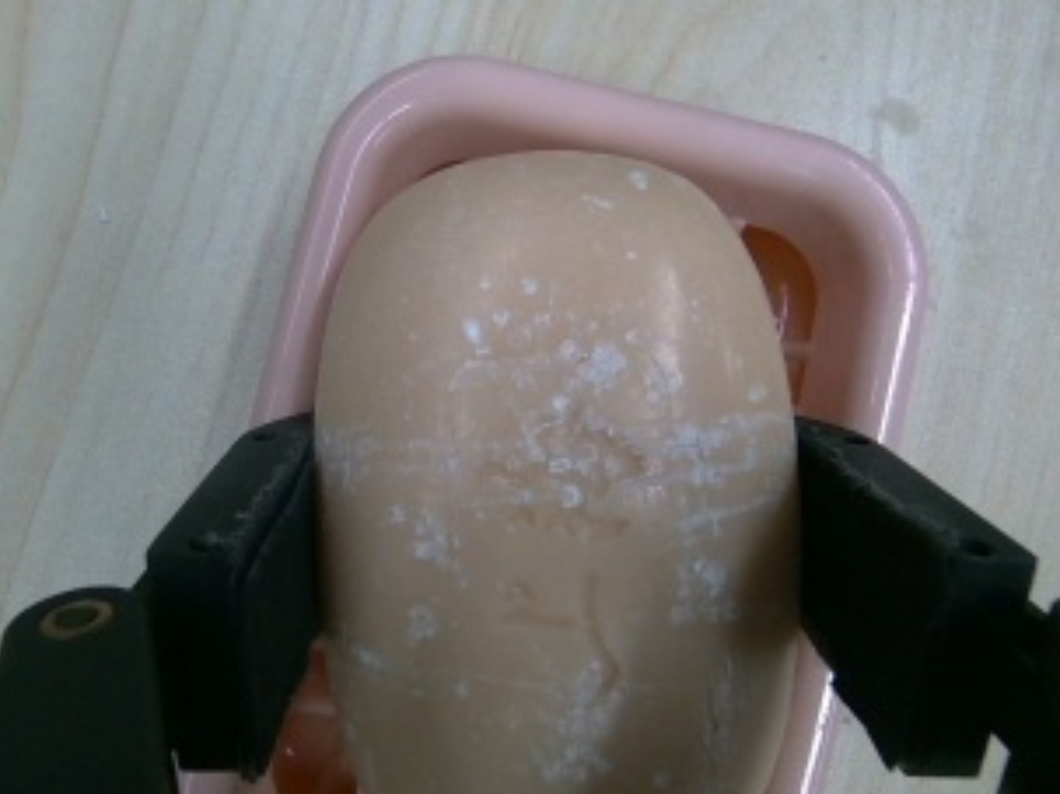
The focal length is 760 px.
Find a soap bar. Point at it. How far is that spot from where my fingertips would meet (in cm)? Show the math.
Where the fingertips would meet: at (551, 463), depth ≈ 11.2 cm
Soap bar: at (557, 449), depth ≈ 7.3 cm
Forward = object depth - fingertip depth = 7.3 - 11.2 = -3.9 cm
Right of the fingertips ≈ -0.3 cm
Down from the fingertips ≈ -0.4 cm
Distance = √(forward² + right² + down²) = √((-3.9)² + (-0.3)² + (-0.4)²) = 3.9 cm
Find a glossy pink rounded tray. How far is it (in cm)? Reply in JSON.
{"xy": [453, 110], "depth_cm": 10.6}
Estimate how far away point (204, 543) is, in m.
0.067
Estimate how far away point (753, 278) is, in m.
0.082
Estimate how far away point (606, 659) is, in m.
0.073
